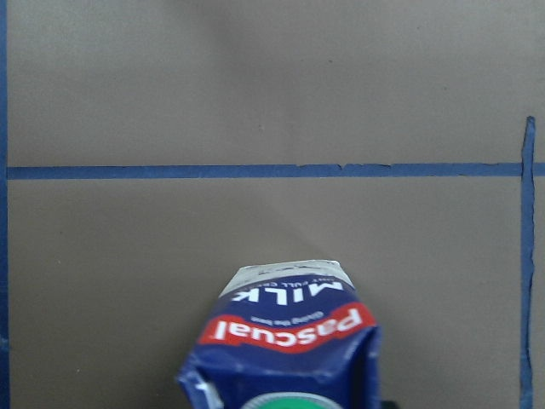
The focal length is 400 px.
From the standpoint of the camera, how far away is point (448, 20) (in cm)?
29.0

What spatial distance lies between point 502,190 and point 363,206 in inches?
4.01

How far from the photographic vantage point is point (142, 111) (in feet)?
1.002

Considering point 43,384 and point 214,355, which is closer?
point 214,355

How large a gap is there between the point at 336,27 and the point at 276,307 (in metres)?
0.225

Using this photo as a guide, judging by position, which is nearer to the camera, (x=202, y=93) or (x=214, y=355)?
(x=214, y=355)

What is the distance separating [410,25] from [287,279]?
0.721ft

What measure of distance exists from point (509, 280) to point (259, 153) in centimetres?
20.7

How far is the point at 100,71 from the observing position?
30.7 centimetres

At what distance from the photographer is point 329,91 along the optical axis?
0.296 m

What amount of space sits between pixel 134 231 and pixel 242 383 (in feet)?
0.692

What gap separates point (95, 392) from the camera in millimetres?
310

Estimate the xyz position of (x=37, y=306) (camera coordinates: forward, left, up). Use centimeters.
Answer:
(31.2, 18.6, -7.9)

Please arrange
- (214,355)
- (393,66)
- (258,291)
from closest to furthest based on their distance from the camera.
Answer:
1. (214,355)
2. (258,291)
3. (393,66)

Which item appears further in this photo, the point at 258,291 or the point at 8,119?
the point at 8,119

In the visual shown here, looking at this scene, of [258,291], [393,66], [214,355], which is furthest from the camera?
[393,66]

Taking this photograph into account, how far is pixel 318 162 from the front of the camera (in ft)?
0.976

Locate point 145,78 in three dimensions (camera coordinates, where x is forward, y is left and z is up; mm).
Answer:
(305, 98, 99)

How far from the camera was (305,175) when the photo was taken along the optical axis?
298 mm

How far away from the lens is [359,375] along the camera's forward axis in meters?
0.130

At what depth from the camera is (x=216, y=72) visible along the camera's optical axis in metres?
0.301

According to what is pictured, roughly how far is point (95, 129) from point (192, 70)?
8.8 centimetres

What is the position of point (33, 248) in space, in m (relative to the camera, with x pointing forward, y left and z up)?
(0.312, 0.189, -0.033)
